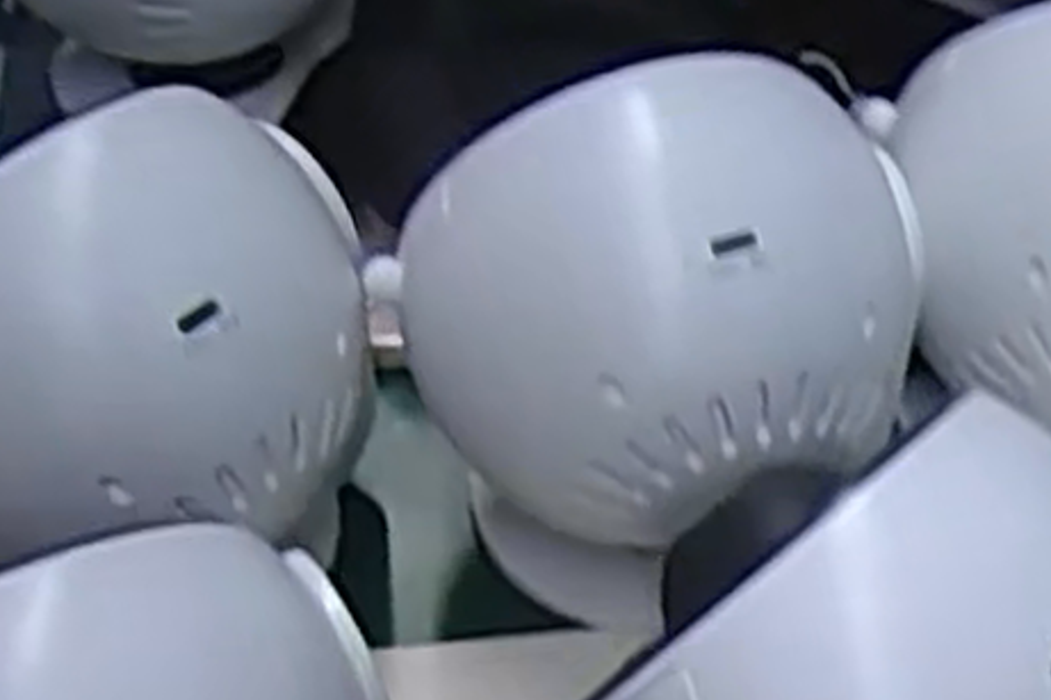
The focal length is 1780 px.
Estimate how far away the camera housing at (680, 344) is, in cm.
37.3
